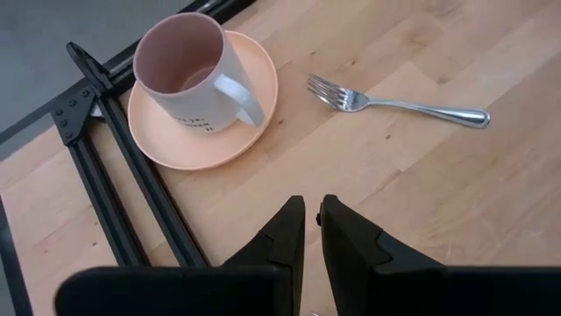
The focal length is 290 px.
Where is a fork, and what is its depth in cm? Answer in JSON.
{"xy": [394, 104], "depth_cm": 30.7}
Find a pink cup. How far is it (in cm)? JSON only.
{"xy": [188, 80], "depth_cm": 34.4}
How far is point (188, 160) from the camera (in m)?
0.32
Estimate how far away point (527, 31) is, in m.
0.31
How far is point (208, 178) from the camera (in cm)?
31.8
